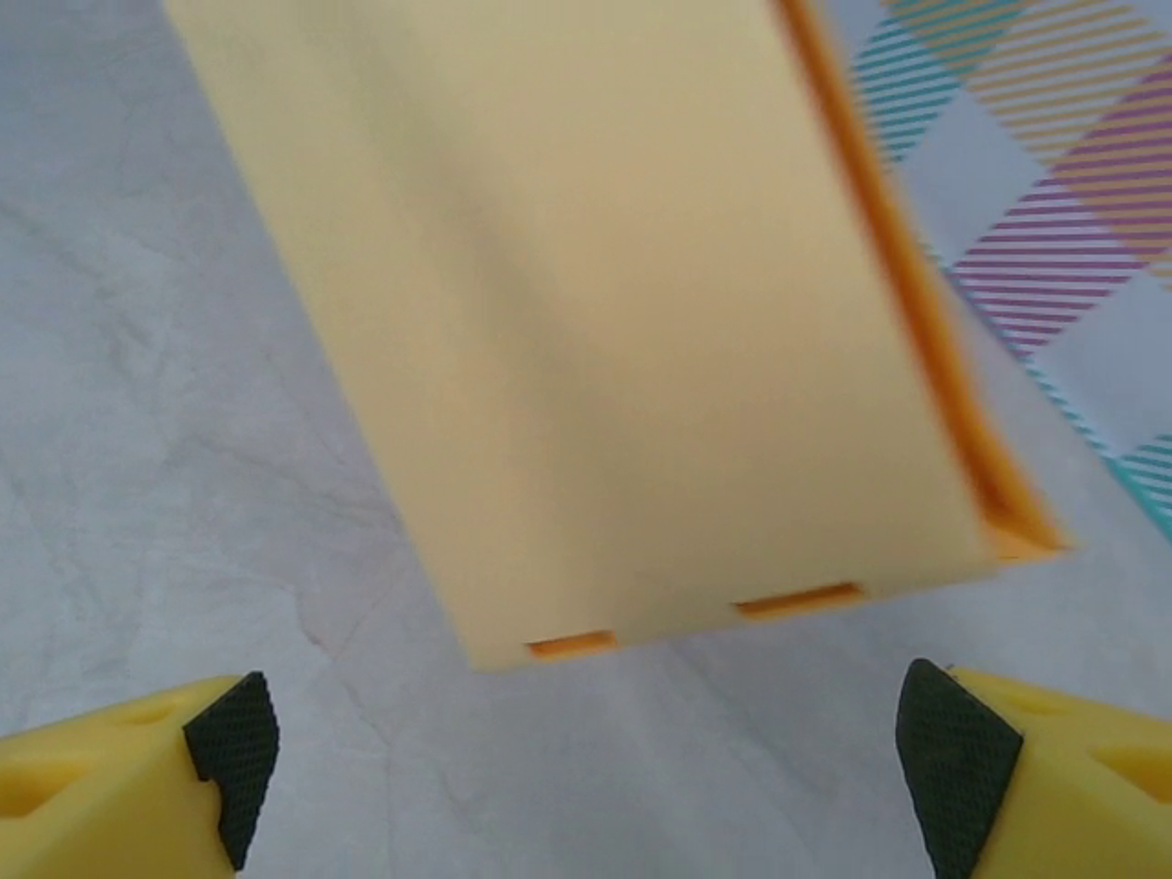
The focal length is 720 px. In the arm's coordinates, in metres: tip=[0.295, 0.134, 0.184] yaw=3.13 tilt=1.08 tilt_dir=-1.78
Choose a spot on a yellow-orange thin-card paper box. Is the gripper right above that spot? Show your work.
Yellow-orange thin-card paper box: pixel (616, 284)
Spot straight below the gripper: (400, 837)
Error right in the picture: about -0.003 m
Error up in the picture: about 0.057 m
Picture right, in the arm's axes = (cos(yaw), sin(yaw)) = (cos(3.13), sin(3.13)) = (-1.000, 0.012)
Picture up, in the arm's axes = (-sin(yaw), cos(yaw)) = (-0.012, -1.000)
Move = error right * picture right + error up * picture up = -0.003 * (-1.000, 0.012) + 0.057 * (-0.012, -1.000) = (0.002, -0.057) m
Target = tip + move = (0.295, 0.134) + (0.002, -0.057) = (0.297, 0.077) m
Length of the move = sqrt(0.002^2 + (-0.057)^2) = 0.057 m
Lined up (within 0.02 m)? 0.057 >= 0.02, so no
